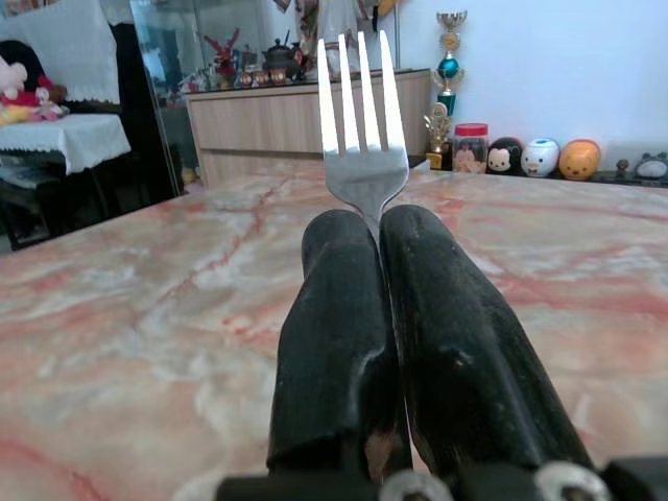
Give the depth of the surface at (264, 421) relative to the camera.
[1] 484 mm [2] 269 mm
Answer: [2] 269 mm
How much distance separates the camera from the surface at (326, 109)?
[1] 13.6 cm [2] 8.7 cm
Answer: [1] 13.6 cm
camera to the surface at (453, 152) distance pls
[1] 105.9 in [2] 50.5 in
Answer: [2] 50.5 in
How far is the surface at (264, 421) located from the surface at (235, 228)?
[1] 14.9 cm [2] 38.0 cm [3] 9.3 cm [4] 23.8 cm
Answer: [2] 38.0 cm
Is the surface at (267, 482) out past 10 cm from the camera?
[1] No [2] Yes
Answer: [1] No
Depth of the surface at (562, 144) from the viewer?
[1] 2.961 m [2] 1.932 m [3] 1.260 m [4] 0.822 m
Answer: [3] 1.260 m
